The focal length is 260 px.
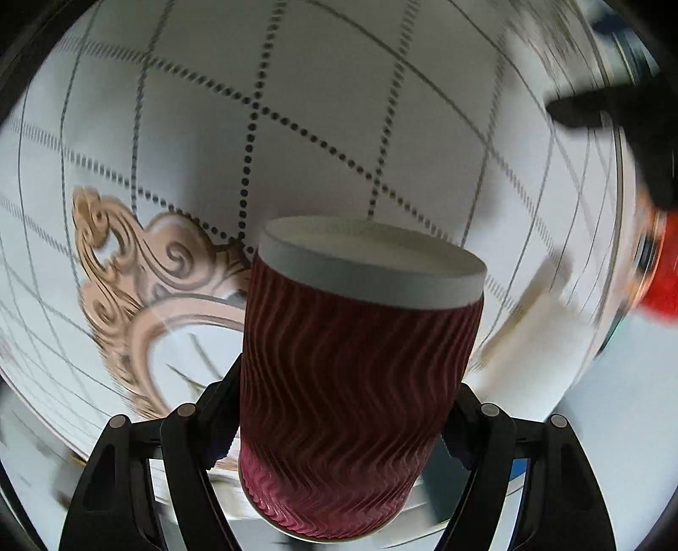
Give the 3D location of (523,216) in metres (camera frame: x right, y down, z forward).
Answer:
(0.167, -0.060, 0.181)

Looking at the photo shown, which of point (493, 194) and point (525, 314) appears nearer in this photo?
point (493, 194)

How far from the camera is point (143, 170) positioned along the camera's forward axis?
0.114 m

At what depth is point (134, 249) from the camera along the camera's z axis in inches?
5.42

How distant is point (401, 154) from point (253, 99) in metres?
0.093

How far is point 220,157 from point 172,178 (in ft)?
0.107

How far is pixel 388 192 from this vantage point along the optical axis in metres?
0.154

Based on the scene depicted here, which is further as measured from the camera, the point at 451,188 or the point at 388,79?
the point at 451,188

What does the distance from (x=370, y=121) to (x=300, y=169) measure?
1.98 inches

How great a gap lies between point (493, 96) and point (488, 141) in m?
0.037

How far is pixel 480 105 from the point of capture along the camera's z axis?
0.417ft

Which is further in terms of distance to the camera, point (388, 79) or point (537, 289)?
point (537, 289)

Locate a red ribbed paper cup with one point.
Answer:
(351, 381)

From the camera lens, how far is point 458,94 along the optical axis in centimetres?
12.2

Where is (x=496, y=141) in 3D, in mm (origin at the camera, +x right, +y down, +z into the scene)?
(120, -105, 143)

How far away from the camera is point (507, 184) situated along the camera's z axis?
163 mm

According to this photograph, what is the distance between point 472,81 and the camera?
11.7 centimetres

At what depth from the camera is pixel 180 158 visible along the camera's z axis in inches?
4.64

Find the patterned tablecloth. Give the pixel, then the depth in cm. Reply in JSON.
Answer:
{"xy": [321, 110], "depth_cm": 12.1}
